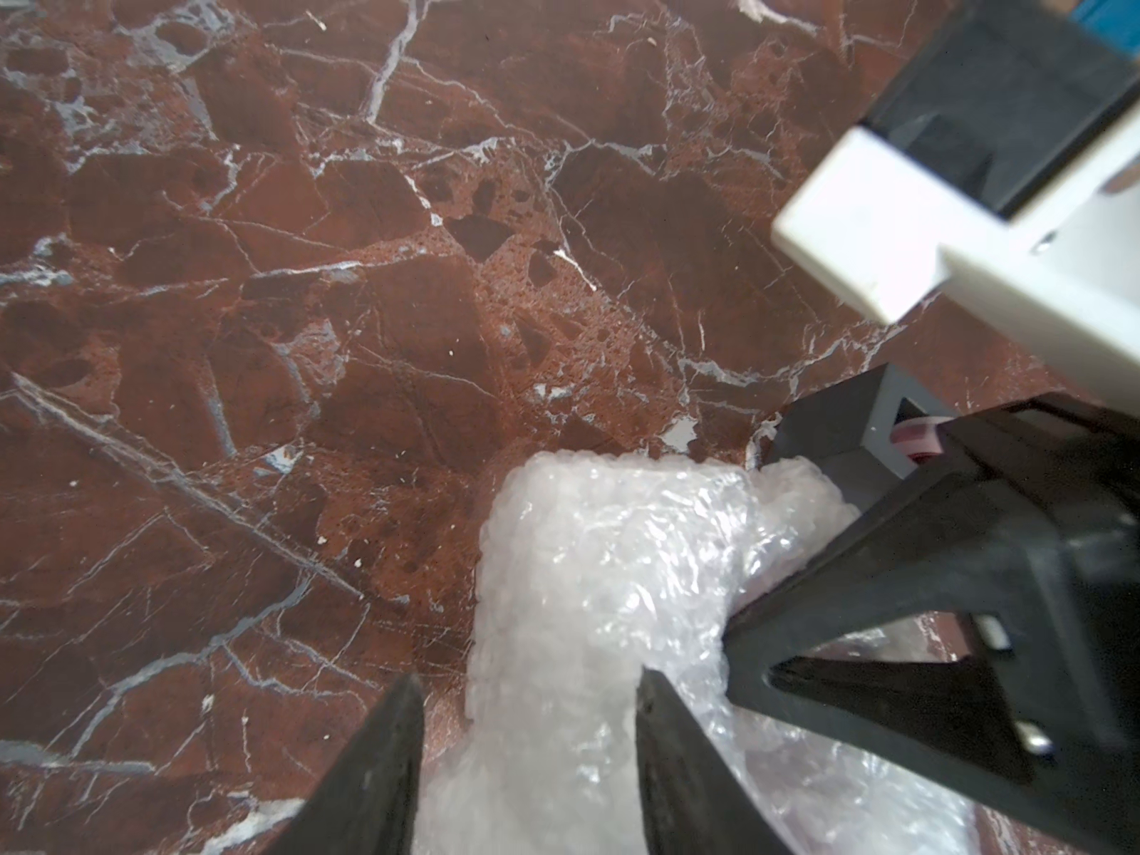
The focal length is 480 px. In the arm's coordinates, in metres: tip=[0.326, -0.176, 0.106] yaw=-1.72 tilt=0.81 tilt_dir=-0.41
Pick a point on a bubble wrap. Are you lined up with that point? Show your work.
Bubble wrap: at (627, 547)
Spot straight below the gripper: (463, 643)
Offset right in the picture ≈ 0.025 m
Offset up in the picture ≈ 0.028 m
Picture right, in the arm's axes = (cos(yaw), sin(yaw)) = (cos(-1.72), sin(-1.72)) = (-0.149, -0.989)
Picture up, in the arm's axes = (-sin(yaw), cos(yaw)) = (0.989, -0.149)
Move = offset right × picture right + offset up × picture up = 0.025 × (-0.149, -0.989) + 0.028 × (0.989, -0.149) = (0.024, -0.029) m
Target = tip + move = (0.326, -0.176) + (0.024, -0.029) = (0.350, -0.205) m
Distance to move = √(0.024² + (-0.029)²) = 0.038 m
Lined up (within 0.02 m)? 0.038 ≥ 0.02, so no
